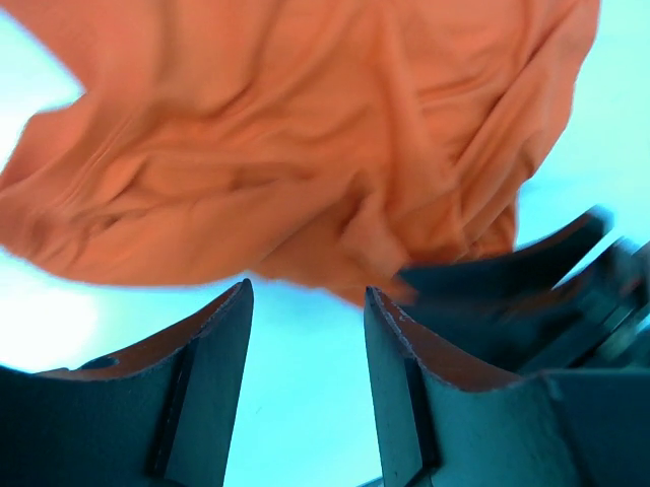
Q: Where along the depth axis is the crumpled bright orange cloth t-shirt at pixel x=305, y=142, counting from the camera? Measure in m. Round it.
A: 0.29 m.
Q: What's the depth of the surface at x=384, y=381 in this frame? Measure in m. Round it.
A: 0.10 m.
Q: Could you estimate how far the surface at x=511, y=53 is from the camera? Measure in m. Round it.
A: 0.35 m.
Q: Please tell me the depth of the pale table at pixel x=41, y=325 as seen from the camera. Measure in m. Round it.
A: 0.25 m.
Q: closer one? the surface at x=627, y=263 / the surface at x=428, y=304
A: The surface at x=627, y=263.
Q: At what distance from the camera does the surface at x=602, y=90 appear? Measure in m. Round it.
A: 0.41 m.
Q: In terms of depth, which comes first from the camera: the surface at x=606, y=285 or the surface at x=604, y=139?
A: The surface at x=606, y=285.
